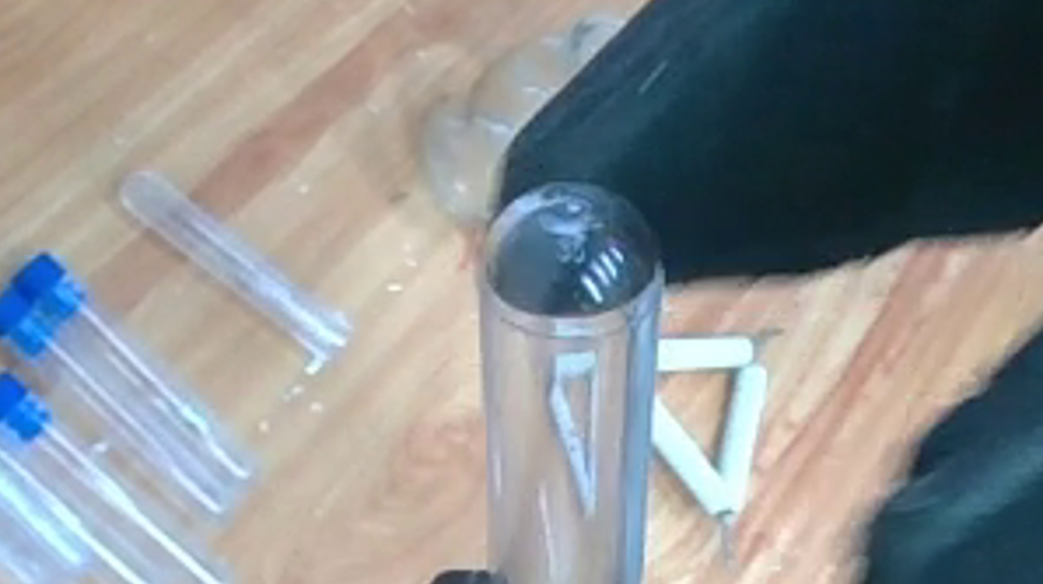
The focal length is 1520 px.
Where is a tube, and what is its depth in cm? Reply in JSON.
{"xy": [568, 264], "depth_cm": 9.9}
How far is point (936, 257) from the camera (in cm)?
61.7
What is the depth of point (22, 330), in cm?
38.9
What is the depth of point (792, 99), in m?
0.114
